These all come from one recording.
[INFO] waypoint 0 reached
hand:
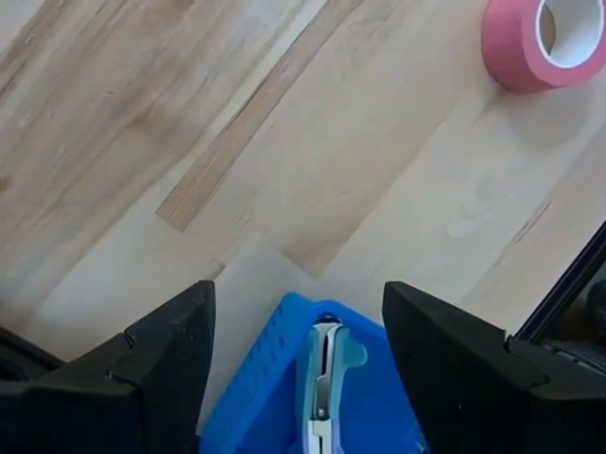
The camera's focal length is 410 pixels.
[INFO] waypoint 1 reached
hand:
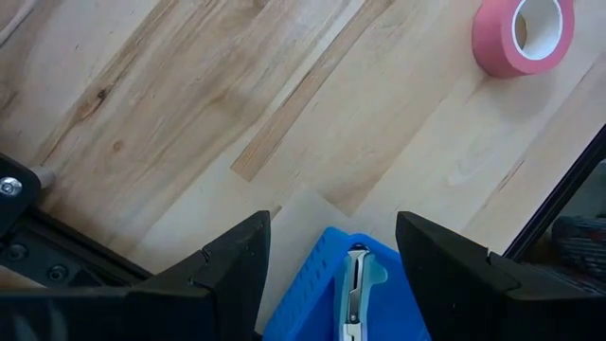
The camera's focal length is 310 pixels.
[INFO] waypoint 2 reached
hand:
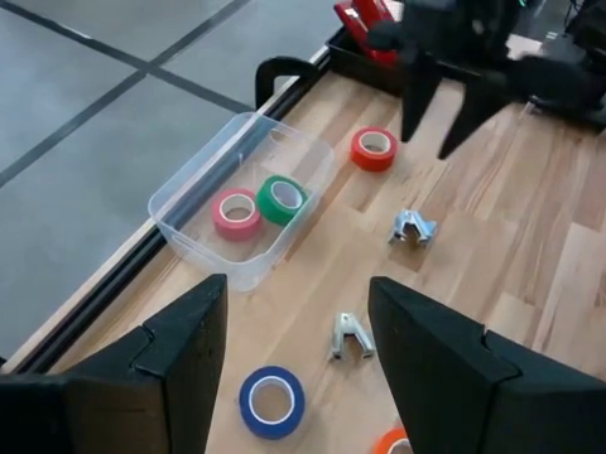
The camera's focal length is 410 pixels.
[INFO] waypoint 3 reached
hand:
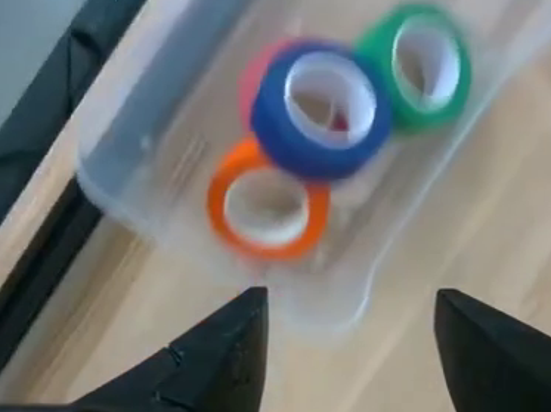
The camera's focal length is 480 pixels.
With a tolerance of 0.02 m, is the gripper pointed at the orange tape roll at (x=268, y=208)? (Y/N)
N.
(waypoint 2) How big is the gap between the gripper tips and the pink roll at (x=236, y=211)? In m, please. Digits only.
0.408
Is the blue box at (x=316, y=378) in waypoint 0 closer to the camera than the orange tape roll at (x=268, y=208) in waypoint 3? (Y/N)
Y.
